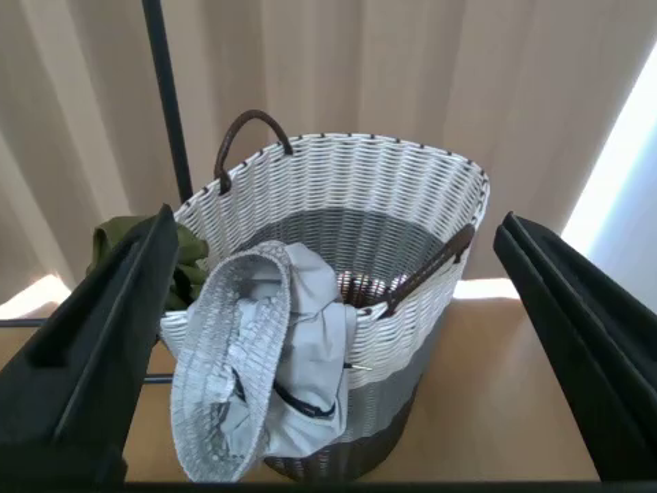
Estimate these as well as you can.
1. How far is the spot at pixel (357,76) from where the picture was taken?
80.6cm
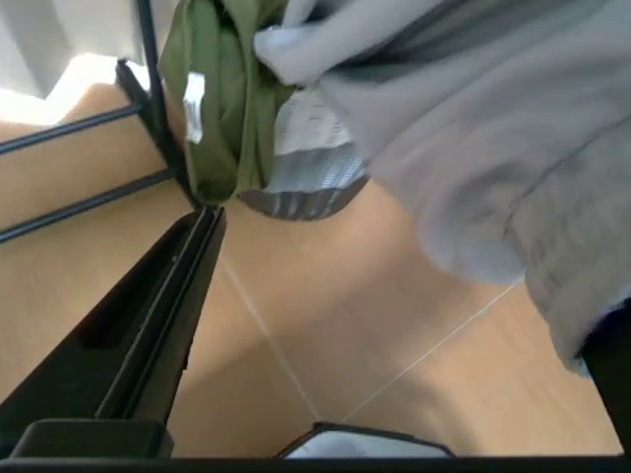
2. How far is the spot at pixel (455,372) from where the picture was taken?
78.3cm
